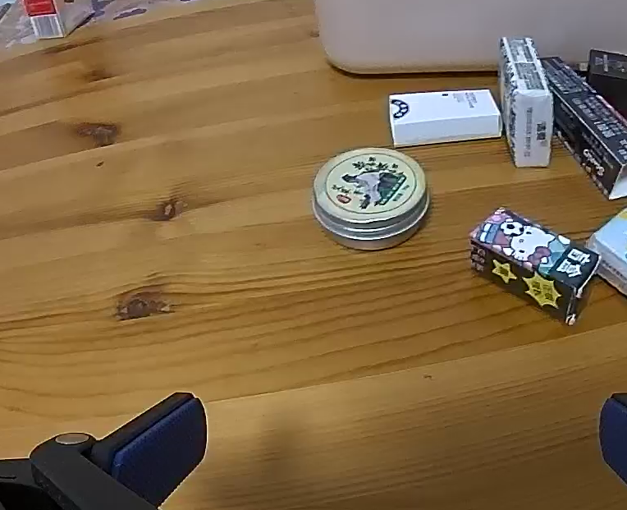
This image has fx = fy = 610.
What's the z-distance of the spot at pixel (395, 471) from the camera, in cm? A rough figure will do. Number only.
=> 20
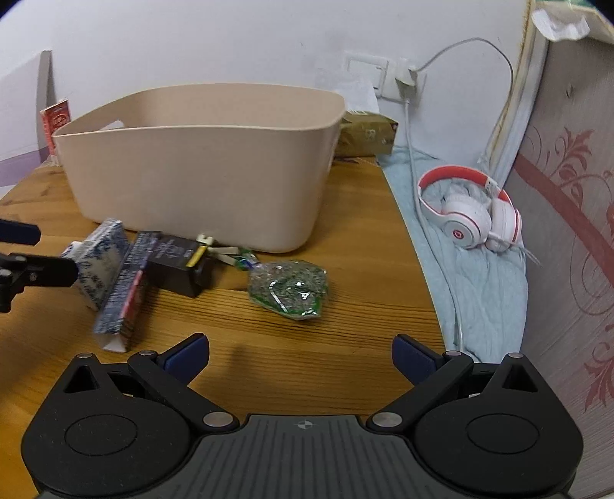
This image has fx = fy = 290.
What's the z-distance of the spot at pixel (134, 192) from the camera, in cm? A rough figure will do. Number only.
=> 21
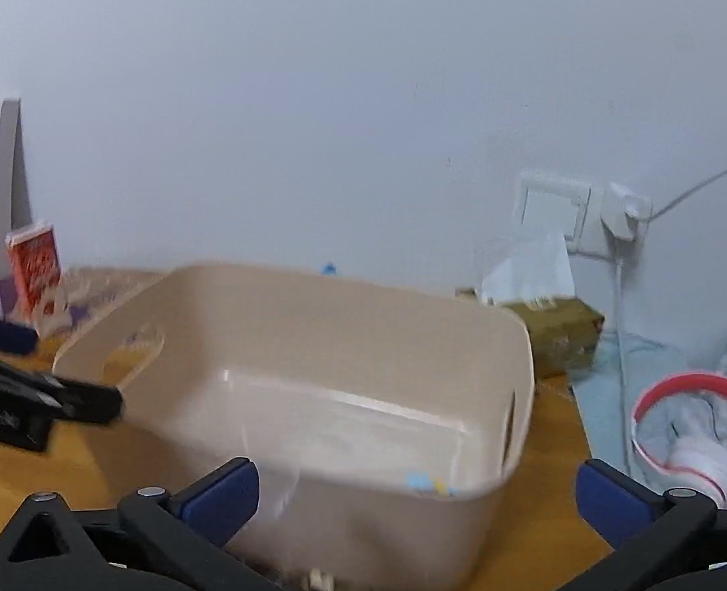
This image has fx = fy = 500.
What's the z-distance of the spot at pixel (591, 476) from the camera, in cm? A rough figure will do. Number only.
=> 11
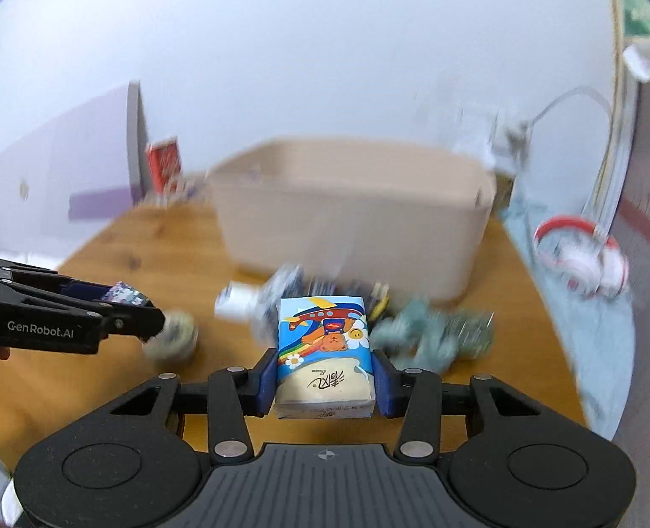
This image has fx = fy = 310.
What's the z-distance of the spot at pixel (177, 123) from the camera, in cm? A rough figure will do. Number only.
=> 70
